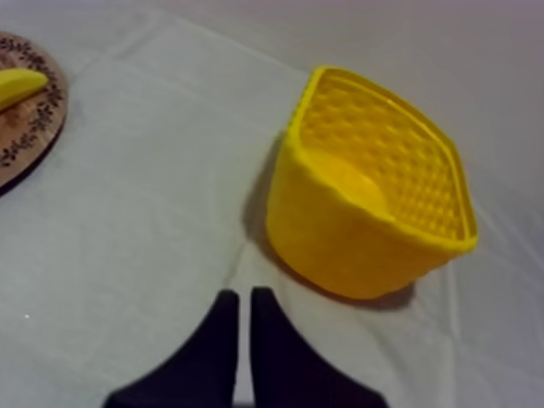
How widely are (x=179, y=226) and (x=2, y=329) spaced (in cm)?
16.4

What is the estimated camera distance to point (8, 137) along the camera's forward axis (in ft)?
1.022

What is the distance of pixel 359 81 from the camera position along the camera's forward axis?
430 mm

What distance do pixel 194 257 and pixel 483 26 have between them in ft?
1.758

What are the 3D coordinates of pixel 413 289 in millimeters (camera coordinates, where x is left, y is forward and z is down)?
(-142, 401, 85)

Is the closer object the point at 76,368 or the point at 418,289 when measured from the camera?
the point at 76,368

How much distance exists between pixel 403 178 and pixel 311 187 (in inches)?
8.72

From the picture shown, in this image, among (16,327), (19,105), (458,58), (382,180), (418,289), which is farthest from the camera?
(458,58)

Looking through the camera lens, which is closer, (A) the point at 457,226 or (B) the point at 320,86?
(A) the point at 457,226

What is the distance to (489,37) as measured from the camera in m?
0.547

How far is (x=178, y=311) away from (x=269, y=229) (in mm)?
105

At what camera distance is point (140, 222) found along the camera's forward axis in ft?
1.060

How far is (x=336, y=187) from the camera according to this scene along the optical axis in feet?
0.904

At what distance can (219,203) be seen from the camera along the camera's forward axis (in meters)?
0.373

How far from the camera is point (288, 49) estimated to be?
619mm

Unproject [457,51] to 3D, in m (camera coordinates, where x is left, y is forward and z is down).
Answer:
(-0.284, 0.571, -0.232)

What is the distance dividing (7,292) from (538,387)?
0.521m

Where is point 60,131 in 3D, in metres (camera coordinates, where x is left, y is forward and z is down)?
(0.194, 0.349, -0.067)

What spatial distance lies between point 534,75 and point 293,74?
393 millimetres

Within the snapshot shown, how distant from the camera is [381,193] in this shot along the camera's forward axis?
479 millimetres

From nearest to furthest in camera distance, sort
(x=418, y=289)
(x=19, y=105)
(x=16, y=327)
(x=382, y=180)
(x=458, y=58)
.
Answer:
(x=16, y=327), (x=19, y=105), (x=418, y=289), (x=382, y=180), (x=458, y=58)

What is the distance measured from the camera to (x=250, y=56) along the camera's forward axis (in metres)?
0.595

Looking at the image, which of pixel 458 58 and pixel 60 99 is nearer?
pixel 60 99
